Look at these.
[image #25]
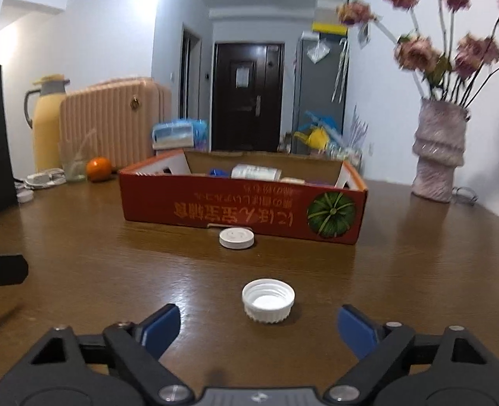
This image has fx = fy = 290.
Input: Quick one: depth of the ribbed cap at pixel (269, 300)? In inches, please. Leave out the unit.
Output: 8.5
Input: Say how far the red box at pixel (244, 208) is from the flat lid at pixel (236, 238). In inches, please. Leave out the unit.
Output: 1.6
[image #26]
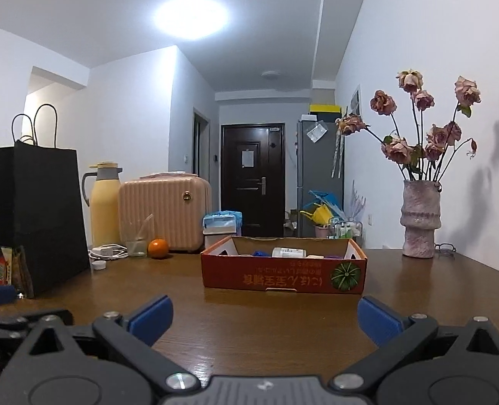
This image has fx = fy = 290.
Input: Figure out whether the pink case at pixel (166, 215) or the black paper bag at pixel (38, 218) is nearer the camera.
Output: black paper bag
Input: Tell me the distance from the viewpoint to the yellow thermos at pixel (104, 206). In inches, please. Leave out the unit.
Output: 35.3
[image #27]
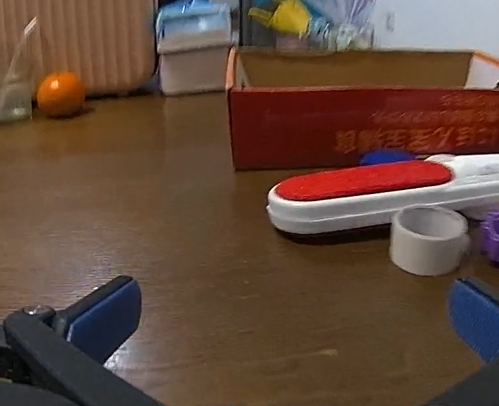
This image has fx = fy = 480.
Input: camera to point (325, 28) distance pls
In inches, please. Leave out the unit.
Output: 92.3
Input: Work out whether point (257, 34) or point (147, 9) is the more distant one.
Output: point (257, 34)
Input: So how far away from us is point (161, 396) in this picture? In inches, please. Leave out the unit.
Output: 7.7
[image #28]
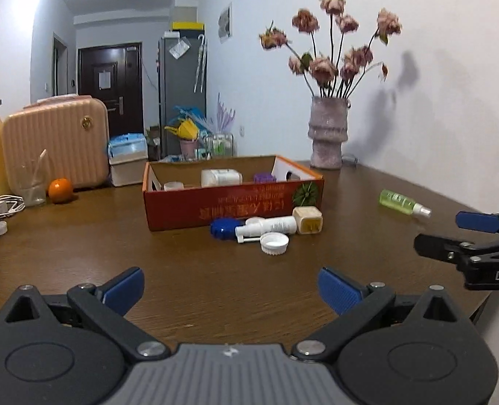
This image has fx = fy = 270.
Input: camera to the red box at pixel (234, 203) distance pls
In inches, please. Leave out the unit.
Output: 18.1
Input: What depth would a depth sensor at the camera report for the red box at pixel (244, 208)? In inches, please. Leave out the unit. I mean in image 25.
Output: 13.8
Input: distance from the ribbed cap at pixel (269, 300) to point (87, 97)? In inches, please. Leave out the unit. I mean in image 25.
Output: 27.4
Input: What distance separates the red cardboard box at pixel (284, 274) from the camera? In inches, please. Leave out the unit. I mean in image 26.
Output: 20.7
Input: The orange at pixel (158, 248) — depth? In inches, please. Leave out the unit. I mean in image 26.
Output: 31.4
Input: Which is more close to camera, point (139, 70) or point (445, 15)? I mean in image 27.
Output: point (139, 70)
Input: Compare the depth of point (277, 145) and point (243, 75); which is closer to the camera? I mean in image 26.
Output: point (243, 75)
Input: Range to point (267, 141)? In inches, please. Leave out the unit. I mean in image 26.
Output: 203.5
